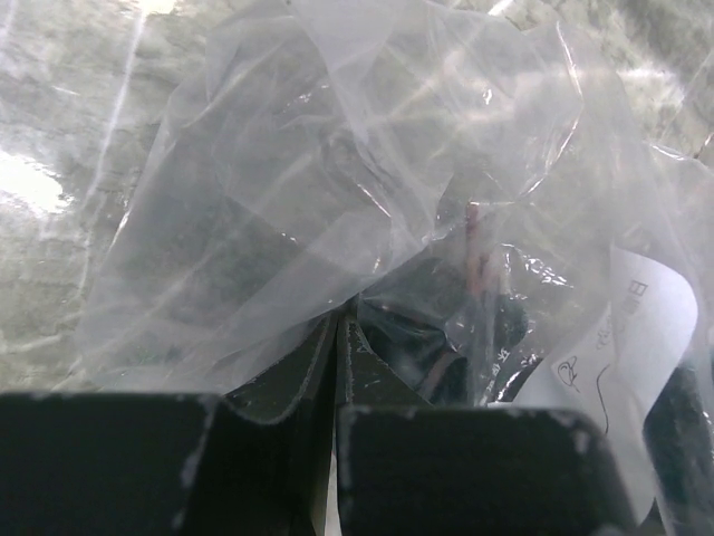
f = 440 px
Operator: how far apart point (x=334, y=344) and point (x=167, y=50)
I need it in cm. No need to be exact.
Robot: Somewhere around 8 centimetres.
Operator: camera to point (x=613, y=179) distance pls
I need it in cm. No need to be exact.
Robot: It's roughly 18 centimetres from the lens.
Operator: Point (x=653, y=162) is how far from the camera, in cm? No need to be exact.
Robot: Depth: 19 centimetres.
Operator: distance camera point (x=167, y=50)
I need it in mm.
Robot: Around 102 millimetres.
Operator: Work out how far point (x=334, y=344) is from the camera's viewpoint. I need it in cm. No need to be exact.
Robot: I'd estimate 11 centimetres.
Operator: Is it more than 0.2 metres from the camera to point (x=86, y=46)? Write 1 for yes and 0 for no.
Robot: 0
